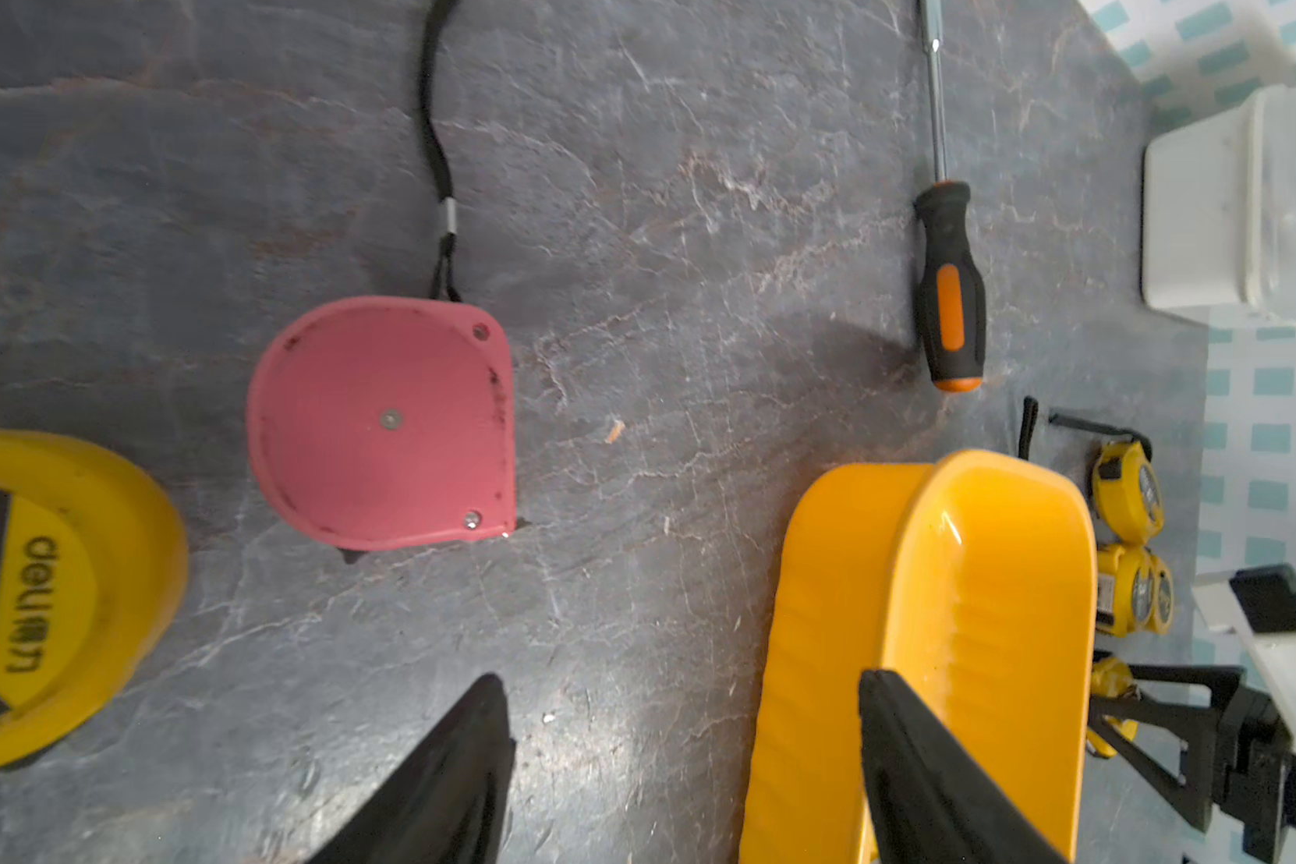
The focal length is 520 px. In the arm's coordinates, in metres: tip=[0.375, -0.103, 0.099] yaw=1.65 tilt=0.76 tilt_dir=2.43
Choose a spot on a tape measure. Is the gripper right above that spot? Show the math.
Tape measure: pixel (65, 612)
Spot straight below the gripper: (529, 589)
Gap right in the picture ≈ -0.092 m
Gap up in the picture ≈ 0.017 m, after correcting for the viewing angle (in raw pixels, the point is below the landing spot)
Picture right, in the arm's axes = (cos(yaw), sin(yaw)) = (cos(1.65), sin(1.65)) = (-0.079, 0.997)
Picture up, in the arm's axes = (-sin(yaw), cos(yaw)) = (-0.997, -0.079)
Move = gap right * picture right + gap up * picture up = -0.092 * (-0.079, 0.997) + 0.017 * (-0.997, -0.079) = (-0.010, -0.093) m
Target = tip + move = (0.375, -0.103) + (-0.010, -0.093) = (0.365, -0.196) m
Length of the move = sqrt((-0.010)^2 + (-0.093)^2) = 0.094 m
Lined up (within 0.02 m)? 0.094 >= 0.02, so no
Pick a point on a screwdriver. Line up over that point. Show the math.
Screwdriver: pixel (949, 300)
Spot straight below the gripper: (529, 589)
Gap right in the picture ≈ 0.195 m
Gap up in the picture ≈ 0.106 m
Picture right, in the arm's axes = (cos(yaw), sin(yaw)) = (cos(1.65), sin(1.65)) = (-0.079, 0.997)
Picture up, in the arm's axes = (-sin(yaw), cos(yaw)) = (-0.997, -0.079)
Move = gap right * picture right + gap up * picture up = 0.195 * (-0.079, 0.997) + 0.106 * (-0.997, -0.079) = (-0.121, 0.186) m
Target = tip + move = (0.375, -0.103) + (-0.121, 0.186) = (0.254, 0.083) m
Length of the move = sqrt((-0.121)^2 + 0.186^2) = 0.222 m
Lined up already (within 0.02 m)? 0.222 >= 0.02, so no
